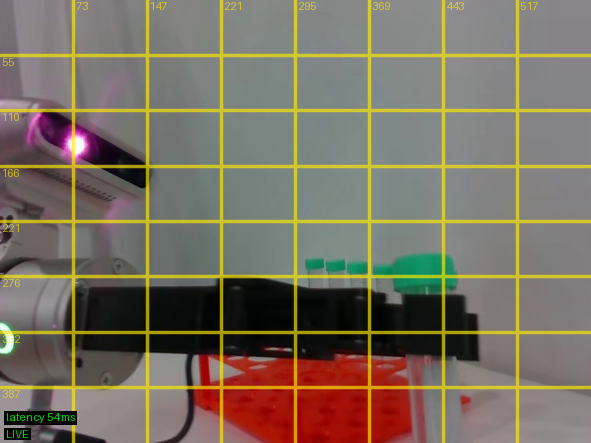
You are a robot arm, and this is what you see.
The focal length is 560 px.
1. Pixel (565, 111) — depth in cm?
52 cm
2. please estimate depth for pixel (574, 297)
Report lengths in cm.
53 cm
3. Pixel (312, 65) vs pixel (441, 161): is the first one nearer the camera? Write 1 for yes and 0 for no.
0
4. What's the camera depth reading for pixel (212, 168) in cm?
89 cm
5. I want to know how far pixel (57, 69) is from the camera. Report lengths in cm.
102 cm
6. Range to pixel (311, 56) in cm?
73 cm
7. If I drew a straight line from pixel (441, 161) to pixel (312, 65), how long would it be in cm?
23 cm
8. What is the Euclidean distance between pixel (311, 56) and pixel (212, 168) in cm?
26 cm
